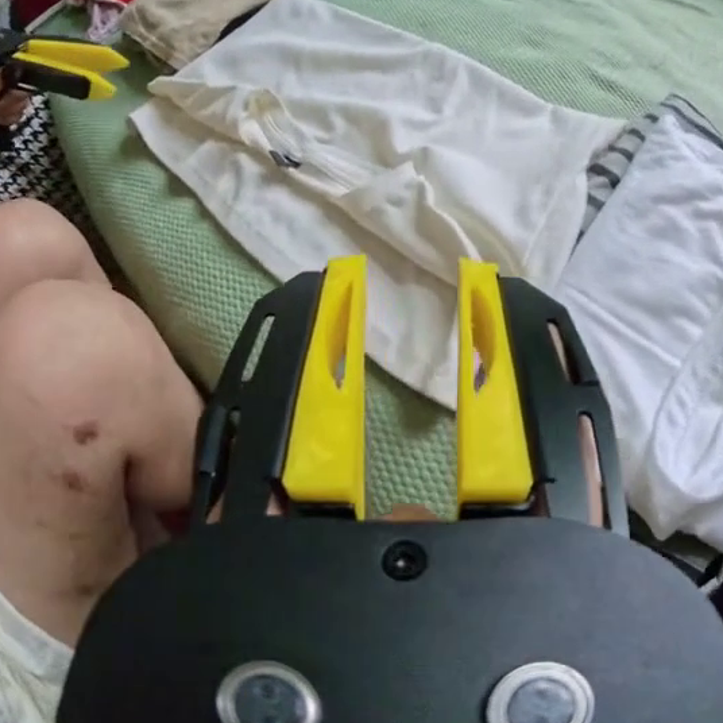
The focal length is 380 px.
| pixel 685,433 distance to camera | 165 mm |
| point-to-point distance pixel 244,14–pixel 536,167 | 419 mm |
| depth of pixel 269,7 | 332 mm |
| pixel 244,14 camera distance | 336 mm |
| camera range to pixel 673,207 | 190 mm |
